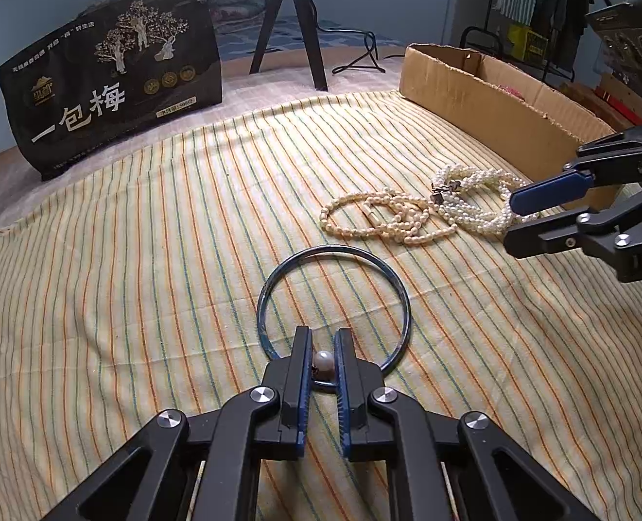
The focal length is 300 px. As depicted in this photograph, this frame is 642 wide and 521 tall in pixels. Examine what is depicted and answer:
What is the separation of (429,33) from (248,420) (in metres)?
2.356

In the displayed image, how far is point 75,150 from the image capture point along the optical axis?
0.212 metres

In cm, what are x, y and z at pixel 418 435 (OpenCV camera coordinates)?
(2.4, 4.3, 6.2)

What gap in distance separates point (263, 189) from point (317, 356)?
0.113m

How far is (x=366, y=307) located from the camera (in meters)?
0.135

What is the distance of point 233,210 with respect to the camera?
0.171 m

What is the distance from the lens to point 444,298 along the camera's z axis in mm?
138

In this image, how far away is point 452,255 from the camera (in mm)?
154

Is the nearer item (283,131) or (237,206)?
(237,206)

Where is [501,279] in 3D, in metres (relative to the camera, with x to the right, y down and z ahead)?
(0.101, 0.011, 0.145)

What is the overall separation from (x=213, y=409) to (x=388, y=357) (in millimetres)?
75

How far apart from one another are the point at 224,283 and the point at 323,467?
0.309 feet

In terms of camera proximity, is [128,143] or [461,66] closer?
[128,143]

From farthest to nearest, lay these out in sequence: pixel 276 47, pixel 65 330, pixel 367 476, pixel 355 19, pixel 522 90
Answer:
1. pixel 355 19
2. pixel 276 47
3. pixel 522 90
4. pixel 65 330
5. pixel 367 476

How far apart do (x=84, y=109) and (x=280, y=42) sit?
0.583 m

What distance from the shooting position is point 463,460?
0.057 meters

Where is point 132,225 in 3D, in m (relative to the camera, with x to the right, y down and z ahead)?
(-0.119, -0.022, 0.162)

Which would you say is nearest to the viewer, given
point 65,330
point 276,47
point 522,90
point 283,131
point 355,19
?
point 65,330

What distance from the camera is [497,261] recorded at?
0.153 m

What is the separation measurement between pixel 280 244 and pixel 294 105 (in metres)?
0.170

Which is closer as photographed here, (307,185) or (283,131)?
(307,185)

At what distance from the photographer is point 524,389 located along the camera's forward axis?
107 millimetres

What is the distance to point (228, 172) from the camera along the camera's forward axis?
19.5 centimetres
